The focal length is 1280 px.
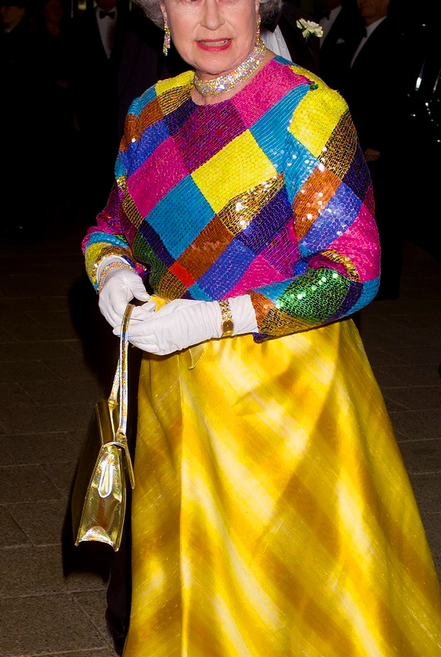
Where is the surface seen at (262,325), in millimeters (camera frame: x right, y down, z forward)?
(77, -5, 2361)

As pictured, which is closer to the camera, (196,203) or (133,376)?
(196,203)

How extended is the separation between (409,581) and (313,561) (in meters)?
0.22

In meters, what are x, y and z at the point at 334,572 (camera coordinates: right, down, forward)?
(0.22, 0.48, 2.50)

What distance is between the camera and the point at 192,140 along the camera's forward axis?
251 centimetres

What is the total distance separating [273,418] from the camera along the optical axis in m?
2.47

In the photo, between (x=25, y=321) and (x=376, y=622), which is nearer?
(x=376, y=622)

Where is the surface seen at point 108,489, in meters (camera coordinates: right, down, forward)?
(-0.22, 0.31, 2.47)

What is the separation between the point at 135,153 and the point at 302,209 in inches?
17.9

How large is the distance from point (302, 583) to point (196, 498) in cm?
27

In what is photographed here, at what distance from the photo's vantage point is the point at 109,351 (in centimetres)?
688

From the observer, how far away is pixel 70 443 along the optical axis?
5.26m

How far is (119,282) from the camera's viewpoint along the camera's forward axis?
258cm

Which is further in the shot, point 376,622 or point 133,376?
point 133,376

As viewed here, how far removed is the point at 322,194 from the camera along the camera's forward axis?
7.74 feet

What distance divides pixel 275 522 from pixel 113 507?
0.32 m

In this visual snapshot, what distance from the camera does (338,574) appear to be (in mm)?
2502

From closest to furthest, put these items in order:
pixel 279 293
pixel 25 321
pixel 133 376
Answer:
pixel 279 293, pixel 133 376, pixel 25 321

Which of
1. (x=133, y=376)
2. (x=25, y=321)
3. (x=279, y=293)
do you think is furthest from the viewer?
(x=25, y=321)

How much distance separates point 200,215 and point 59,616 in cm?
167

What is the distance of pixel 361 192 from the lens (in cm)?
240

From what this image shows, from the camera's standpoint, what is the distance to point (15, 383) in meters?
6.16

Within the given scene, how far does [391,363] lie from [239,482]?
4318 mm
